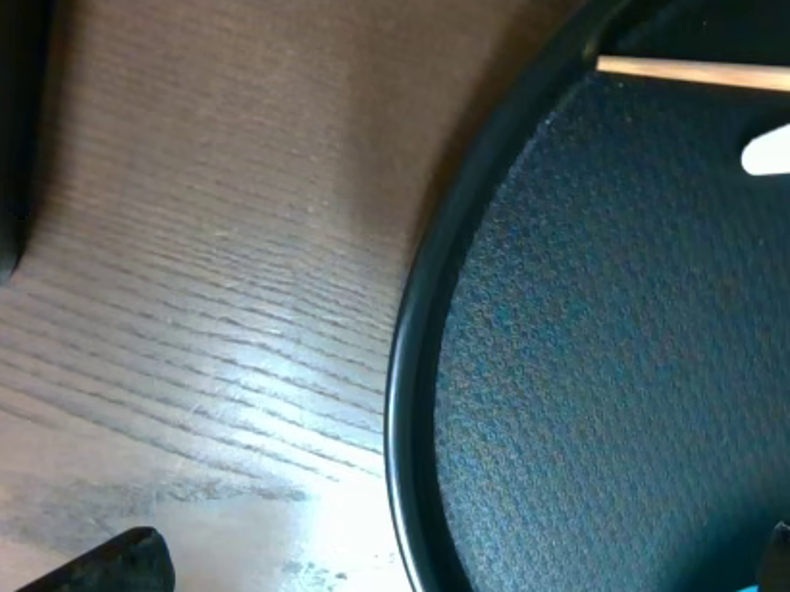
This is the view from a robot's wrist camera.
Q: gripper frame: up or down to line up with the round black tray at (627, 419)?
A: down
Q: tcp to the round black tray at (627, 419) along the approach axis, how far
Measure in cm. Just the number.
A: 11.9
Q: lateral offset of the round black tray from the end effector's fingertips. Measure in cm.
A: right 5.8
